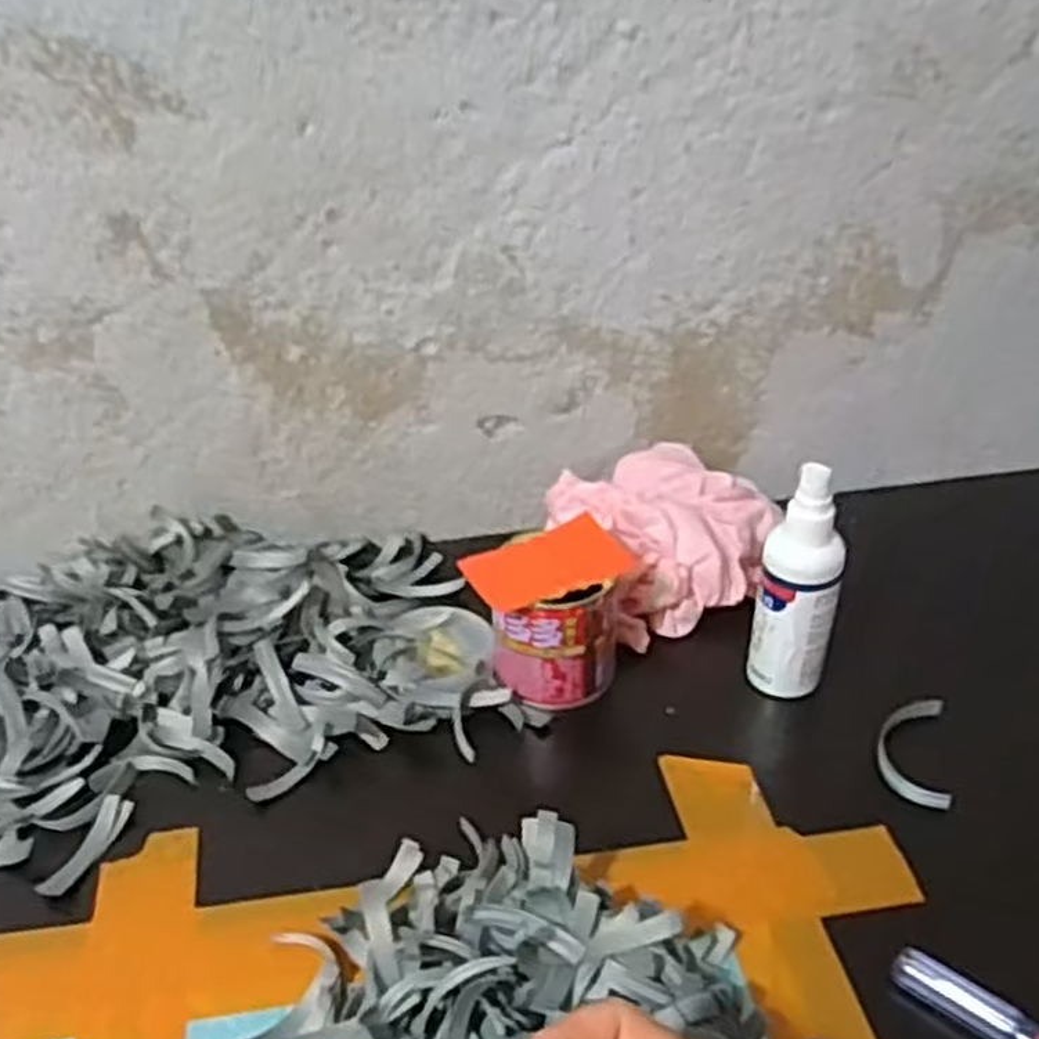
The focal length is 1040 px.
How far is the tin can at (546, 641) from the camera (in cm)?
53.8
